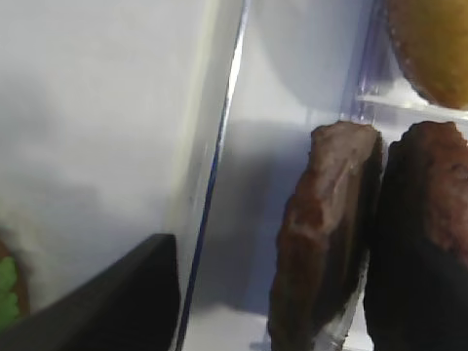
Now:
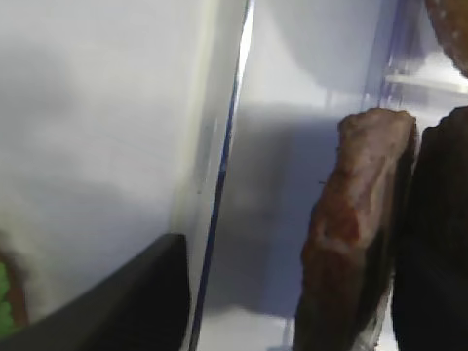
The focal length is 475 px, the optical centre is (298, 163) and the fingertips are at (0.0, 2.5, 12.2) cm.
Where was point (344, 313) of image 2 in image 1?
[310, 288]
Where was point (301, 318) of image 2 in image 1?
[275, 293]
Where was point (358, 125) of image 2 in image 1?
[326, 133]
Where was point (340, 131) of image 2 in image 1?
[312, 138]
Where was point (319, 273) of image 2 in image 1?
[290, 254]
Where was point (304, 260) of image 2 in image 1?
[278, 244]
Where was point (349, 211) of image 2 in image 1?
[315, 202]
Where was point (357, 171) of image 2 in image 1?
[323, 169]
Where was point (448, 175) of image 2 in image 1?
[404, 179]
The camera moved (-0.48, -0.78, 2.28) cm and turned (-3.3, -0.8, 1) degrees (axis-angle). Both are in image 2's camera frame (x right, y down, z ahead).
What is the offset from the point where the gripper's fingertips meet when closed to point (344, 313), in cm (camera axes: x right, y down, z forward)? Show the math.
In image 1: (310, 288)
Lens distortion: small
With the camera's turn undone = (310, 288) rotated by (3.3, 0.8, -1) degrees = (318, 259)
Shift in y = 259 - 313 = -54 px
Pixels from centre = 259 - 163 = 96 px
Depth = (focal length * move down - pixels from centre * move ahead) / shift = (475 * (-0.78) - 96 * 2.28) / (-54) = (-370.5 - 218.88) / (-54) = -589.38 / (-54) = 10.9 cm
Right of the camera = (x - centre x) * depth / focal length = (344 - 298) * 10.9 / 475 = 1.1 cm
Down from the camera = (y - centre y) * depth / focal length = (313 - 163) * 10.9 / 475 = 3.4 cm
Offset = (right, down, depth) - fingertips = (1.1, 3.4, 10.9) - (0.0, 2.5, 12.2) = (1.1, 0.9, -1.3) cm
Is that point where the fingertips would close? yes
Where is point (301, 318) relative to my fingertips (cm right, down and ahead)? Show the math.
In image 1: (275, 293)
Lens distortion: small
With the camera's turn undone = (275, 293) rotated by (3.3, 0.8, -1) degrees = (284, 264)
Shift in y = 264 - 318 = -54 px
Pixels from centre = 264 - 163 = 101 px
Depth = (focal length * move down - pixels from centre * move ahead) / shift = (475 * (-0.78) - 101 * 2.28) / (-54) = (-370.5 - 230.28) / (-54) = -600.78 / (-54) = 11.1 cm
Right of the camera = (x - centre x) * depth / focal length = (301 - 298) * 11.1 / 475 = 0.1 cm
Down from the camera = (y - centre y) * depth / focal length = (318 - 163) * 11.1 / 475 = 3.6 cm
Offset = (right, down, depth) - fingertips = (0.1, 3.6, 11.1) - (0.0, 2.5, 12.2) = (0.1, 1.1, -1.1) cm
Is that point where the fingertips would close? yes
